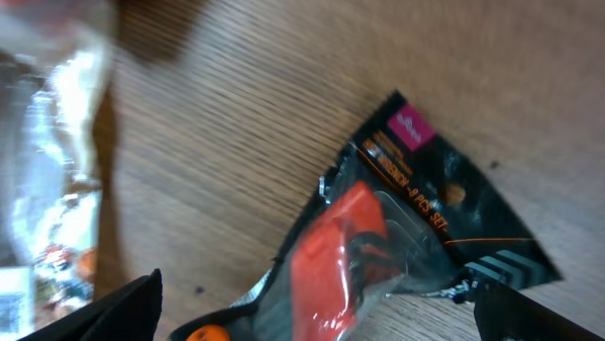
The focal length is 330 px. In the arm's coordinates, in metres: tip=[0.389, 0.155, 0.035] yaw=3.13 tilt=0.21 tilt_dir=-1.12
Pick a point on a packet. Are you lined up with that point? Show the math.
Packet: pixel (407, 229)
Going straight down, the gripper lands at: (324, 254)
Error right in the image ≈ 0.030 m
Error up in the image ≈ 0.008 m
Image right, in the arm's axes = (cos(yaw), sin(yaw)) = (cos(3.13), sin(3.13)) = (-1.000, 0.012)
Image up, in the arm's axes = (-sin(yaw), cos(yaw)) = (-0.012, -1.000)
Move = error right × image right + error up × image up = 0.030 × (-1.000, 0.012) + 0.008 × (-0.012, -1.000) = (-0.030, -0.008) m
New position = tip + move = (0.389, 0.155) + (-0.030, -0.008) = (0.359, 0.147) m
Length of the move = √((-0.030)² + (-0.008)²) = 0.031 m
Lined up (within 0.02 m)? 0.031 ≥ 0.02, so no
